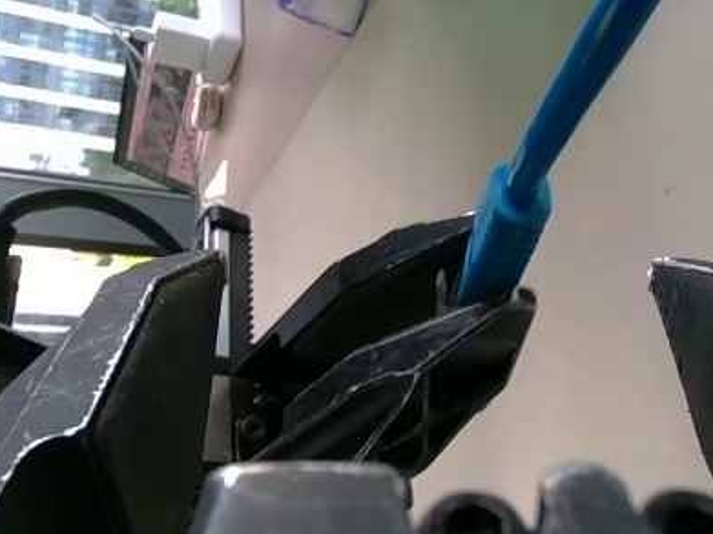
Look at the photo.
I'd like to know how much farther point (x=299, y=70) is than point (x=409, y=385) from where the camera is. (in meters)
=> 0.445 m
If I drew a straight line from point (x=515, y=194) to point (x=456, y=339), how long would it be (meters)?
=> 0.025 m
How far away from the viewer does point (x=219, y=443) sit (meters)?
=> 0.143 m
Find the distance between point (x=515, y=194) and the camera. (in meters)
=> 0.093 m
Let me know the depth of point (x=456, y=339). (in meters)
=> 0.106 m
